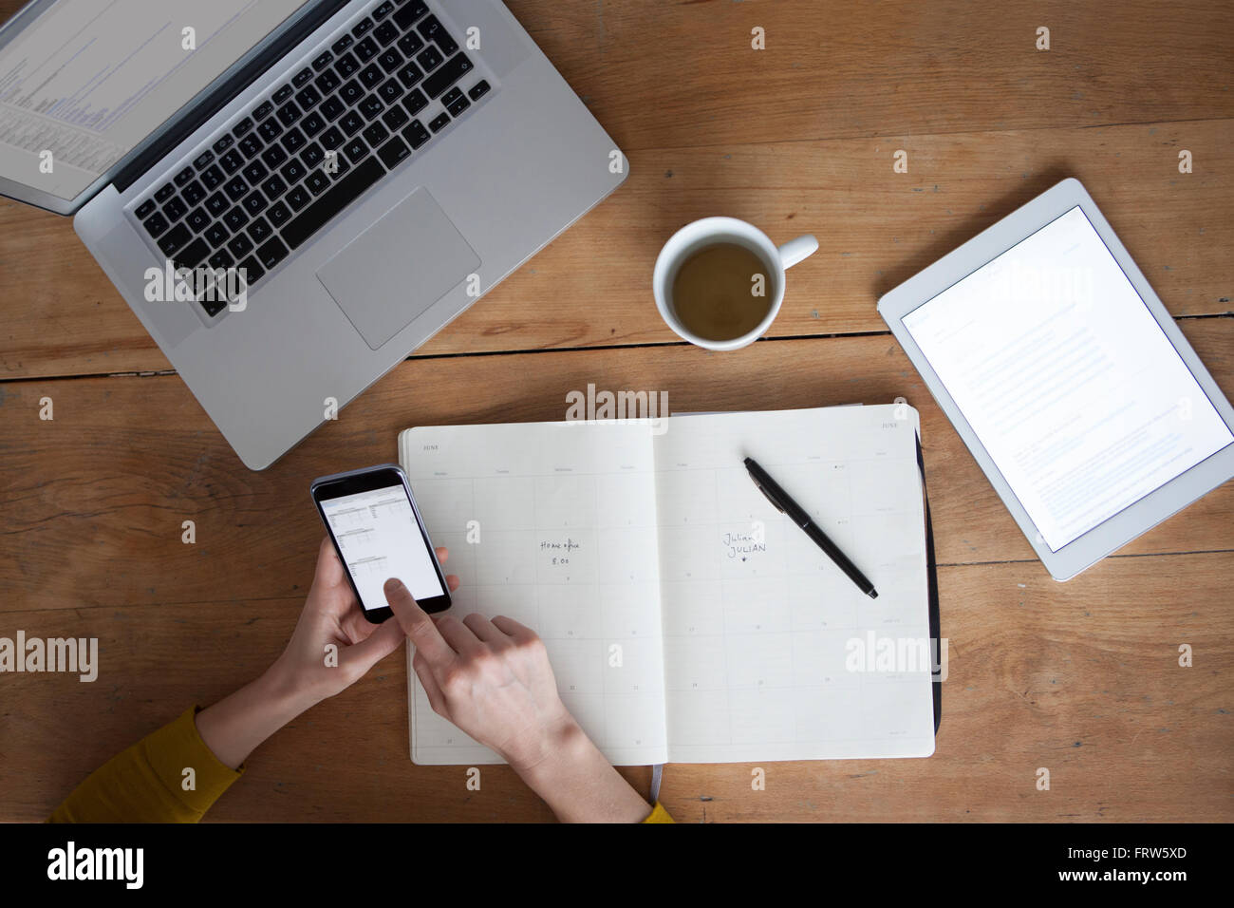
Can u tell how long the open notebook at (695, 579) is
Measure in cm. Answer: 36.8 centimeters
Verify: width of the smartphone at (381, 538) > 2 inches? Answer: yes
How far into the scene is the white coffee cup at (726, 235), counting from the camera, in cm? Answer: 66.4 centimeters
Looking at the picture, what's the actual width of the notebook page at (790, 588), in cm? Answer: 19.0 centimeters
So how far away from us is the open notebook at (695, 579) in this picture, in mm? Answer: 702 millimeters
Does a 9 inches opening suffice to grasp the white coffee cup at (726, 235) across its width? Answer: yes
